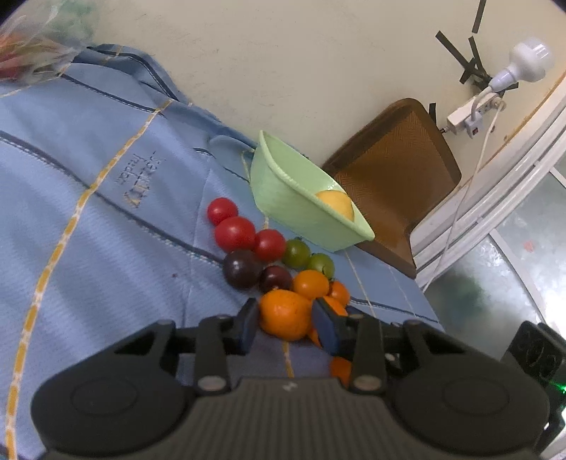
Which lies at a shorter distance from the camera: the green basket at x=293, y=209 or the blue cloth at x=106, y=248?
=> The blue cloth.
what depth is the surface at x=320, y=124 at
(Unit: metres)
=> 0.413 metres.
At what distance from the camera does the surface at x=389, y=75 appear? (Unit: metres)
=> 0.361 metres.
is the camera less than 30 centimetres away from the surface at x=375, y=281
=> No.
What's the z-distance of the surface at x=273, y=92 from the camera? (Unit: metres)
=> 0.356 metres.
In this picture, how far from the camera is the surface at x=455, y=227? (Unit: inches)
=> 25.3 inches.
